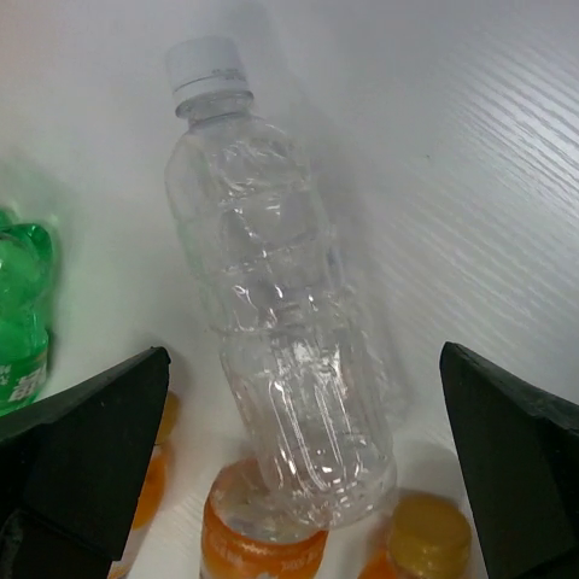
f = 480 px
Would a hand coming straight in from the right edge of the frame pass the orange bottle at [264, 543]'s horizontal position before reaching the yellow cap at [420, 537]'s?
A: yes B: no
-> B
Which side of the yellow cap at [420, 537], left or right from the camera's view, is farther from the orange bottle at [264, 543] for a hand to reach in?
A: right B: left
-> A
